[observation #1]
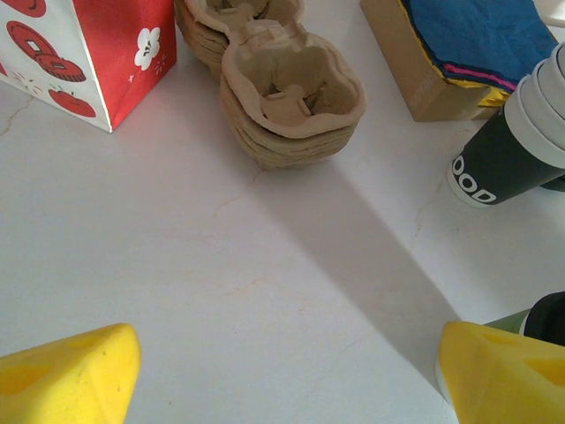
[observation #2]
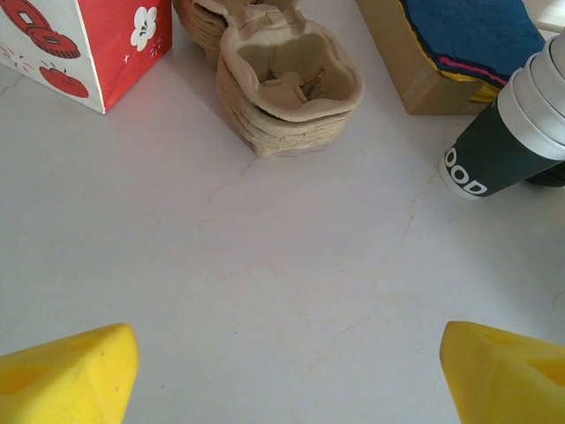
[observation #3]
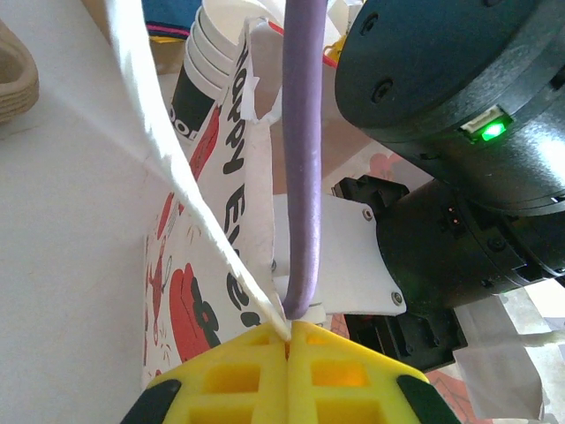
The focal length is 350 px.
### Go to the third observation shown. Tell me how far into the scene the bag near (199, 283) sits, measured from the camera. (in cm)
around 15.3 centimetres

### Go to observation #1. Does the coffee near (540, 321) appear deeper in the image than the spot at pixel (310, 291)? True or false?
false

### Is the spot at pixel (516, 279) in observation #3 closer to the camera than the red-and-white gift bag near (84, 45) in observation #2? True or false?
true

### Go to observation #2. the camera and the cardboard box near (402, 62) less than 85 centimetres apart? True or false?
true

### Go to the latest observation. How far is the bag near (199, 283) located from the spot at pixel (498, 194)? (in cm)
around 11.8 centimetres

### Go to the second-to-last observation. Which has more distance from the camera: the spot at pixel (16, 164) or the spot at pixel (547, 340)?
the spot at pixel (547, 340)

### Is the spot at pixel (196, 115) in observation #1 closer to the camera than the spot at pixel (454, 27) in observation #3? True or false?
false

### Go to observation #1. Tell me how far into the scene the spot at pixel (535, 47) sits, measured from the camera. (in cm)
around 39.8 centimetres

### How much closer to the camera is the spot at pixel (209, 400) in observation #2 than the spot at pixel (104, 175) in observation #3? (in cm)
12.4 centimetres

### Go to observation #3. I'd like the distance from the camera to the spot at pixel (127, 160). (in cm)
around 36.9 centimetres

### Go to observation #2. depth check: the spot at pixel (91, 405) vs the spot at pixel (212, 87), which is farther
the spot at pixel (212, 87)

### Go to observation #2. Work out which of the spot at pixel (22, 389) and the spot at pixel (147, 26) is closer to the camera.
the spot at pixel (22, 389)

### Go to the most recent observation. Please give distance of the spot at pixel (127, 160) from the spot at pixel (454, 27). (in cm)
around 36.3 centimetres

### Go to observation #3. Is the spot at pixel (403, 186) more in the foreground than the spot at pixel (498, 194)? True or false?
false

